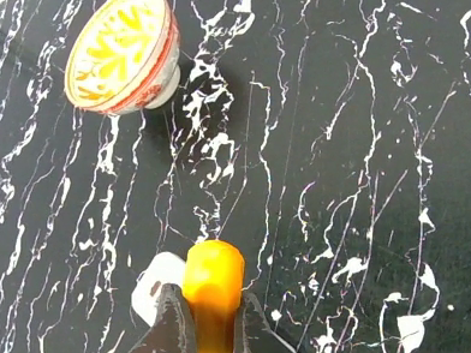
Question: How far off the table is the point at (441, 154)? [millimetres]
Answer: 0 millimeters

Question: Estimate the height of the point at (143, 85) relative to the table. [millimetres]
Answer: 47 millimeters

